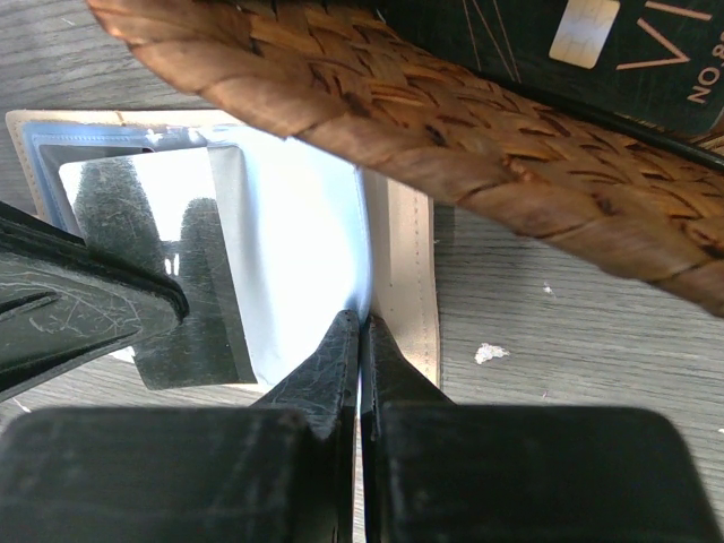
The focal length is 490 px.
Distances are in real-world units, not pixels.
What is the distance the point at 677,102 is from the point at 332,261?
0.301 ft

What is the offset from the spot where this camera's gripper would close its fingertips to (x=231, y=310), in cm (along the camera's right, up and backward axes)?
(-4.4, 0.4, -1.7)

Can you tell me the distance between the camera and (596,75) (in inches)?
3.44

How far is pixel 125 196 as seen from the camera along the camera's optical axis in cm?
15.9

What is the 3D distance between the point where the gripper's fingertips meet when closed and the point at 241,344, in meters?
0.05

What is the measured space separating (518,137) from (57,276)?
13.8 cm

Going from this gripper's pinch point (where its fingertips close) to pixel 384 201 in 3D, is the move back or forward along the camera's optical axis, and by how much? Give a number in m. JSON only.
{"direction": "back", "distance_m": 0.019}

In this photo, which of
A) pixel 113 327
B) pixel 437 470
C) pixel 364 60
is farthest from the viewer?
pixel 113 327

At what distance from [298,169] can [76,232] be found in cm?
10.4

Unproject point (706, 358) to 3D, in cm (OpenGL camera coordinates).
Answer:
(8.4, -2.1, -11.7)

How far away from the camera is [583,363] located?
0.429ft

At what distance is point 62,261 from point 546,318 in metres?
0.14

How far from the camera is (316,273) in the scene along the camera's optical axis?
5.83 inches

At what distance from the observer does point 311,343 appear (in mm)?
160

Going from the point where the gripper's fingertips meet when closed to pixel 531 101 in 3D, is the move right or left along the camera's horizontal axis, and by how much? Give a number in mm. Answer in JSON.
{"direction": "right", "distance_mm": 31}

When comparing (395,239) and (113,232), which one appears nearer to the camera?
(395,239)

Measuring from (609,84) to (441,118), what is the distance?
51 millimetres

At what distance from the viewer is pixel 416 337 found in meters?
0.14

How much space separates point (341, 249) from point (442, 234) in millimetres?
30

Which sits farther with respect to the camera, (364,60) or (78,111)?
(78,111)

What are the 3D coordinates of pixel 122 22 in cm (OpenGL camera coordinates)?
(-2.4, 2.5, -4.8)

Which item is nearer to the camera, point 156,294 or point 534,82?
point 534,82

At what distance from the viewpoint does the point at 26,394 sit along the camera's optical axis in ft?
0.91

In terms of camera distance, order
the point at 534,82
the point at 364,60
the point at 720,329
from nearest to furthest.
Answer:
the point at 364,60, the point at 534,82, the point at 720,329

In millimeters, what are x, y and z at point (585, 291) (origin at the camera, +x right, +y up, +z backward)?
(56, -5, -122)

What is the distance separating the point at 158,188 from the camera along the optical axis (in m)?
0.15

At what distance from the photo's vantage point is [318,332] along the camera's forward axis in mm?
157
